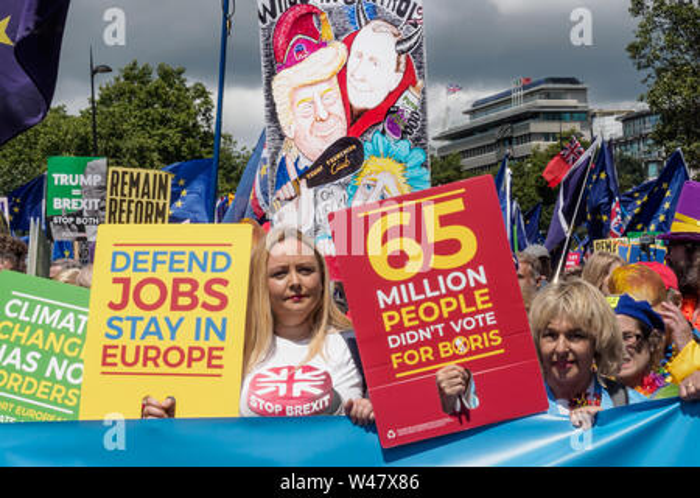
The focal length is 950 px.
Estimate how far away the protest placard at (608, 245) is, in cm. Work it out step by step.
Edges: (592, 246), (629, 246)
True span ≈ 38.1 cm
Span in pixels = 629 - 592 = 37 px
Distance = focal length × true span / span in pixels = 950 × 38.1 / 37 = 978.2 cm
